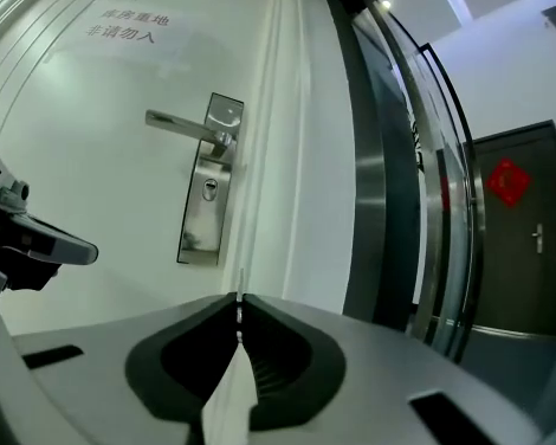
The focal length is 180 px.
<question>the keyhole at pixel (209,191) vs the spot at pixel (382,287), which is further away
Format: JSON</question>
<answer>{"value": "spot at pixel (382,287)"}</answer>
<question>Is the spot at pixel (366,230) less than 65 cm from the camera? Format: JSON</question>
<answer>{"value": true}</answer>
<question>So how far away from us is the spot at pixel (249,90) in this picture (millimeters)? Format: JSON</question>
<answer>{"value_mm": 337}</answer>
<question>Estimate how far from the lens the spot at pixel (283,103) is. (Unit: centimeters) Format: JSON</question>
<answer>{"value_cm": 33.0}</answer>
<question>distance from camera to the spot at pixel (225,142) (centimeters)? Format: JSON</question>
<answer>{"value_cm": 24.7}</answer>
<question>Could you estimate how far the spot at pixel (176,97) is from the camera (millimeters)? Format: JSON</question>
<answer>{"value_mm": 258}</answer>
